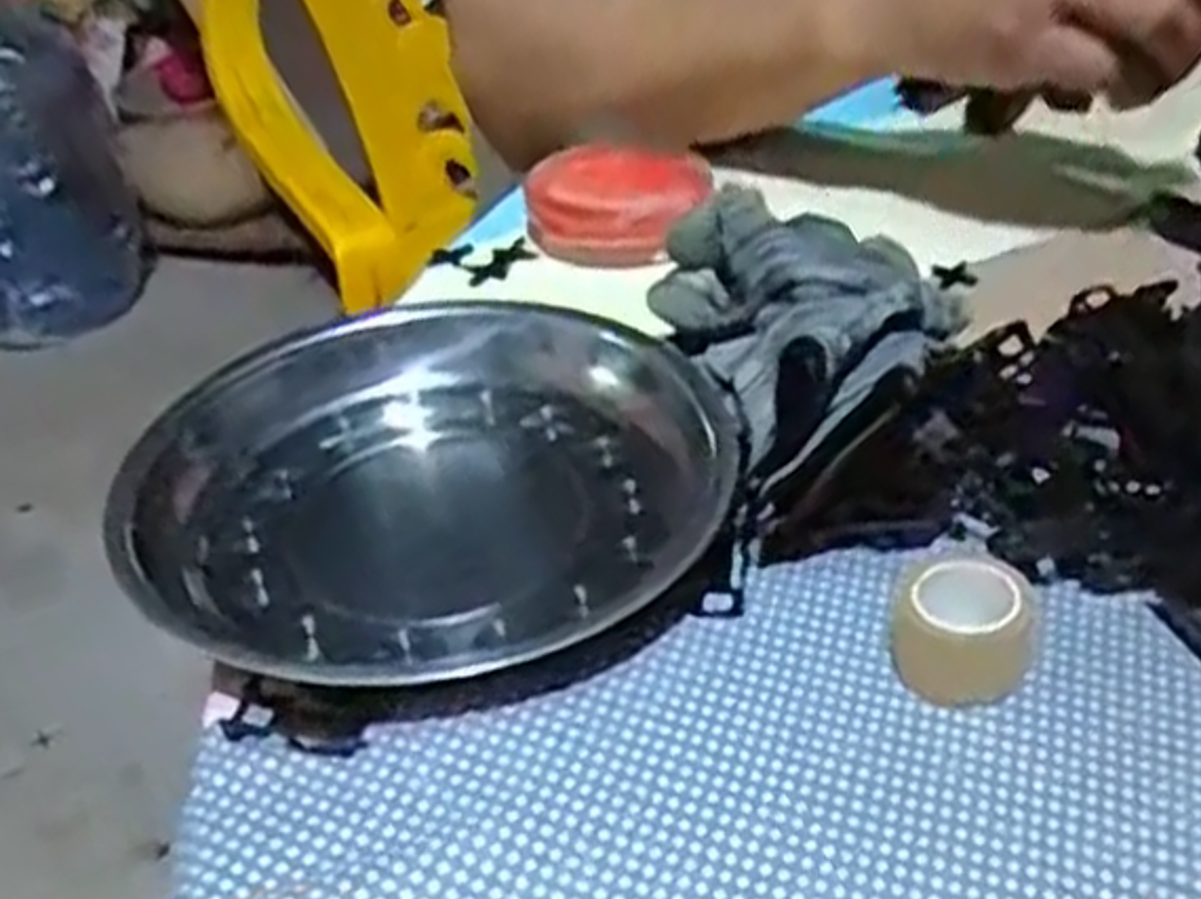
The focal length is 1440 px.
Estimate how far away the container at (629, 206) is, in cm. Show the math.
Opposite edges: (526, 176), (711, 193)
Actual size ≈ 7.7 cm
Size in the image = √((711 - 526)² + (193 - 176)²) = 186 px
Distance from the camera = focal length · actual size / size in the image = 1440 · 7.7 / 186 = 59.6 cm
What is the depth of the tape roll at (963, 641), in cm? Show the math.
Opposite edges: (963, 555), (963, 708)
Actual size ≈ 4.2 cm
Size in the image = 708 - 555 = 153 px
Distance from the camera = focal length · actual size / size in the image = 1440 · 4.2 / 153 = 39.5 cm
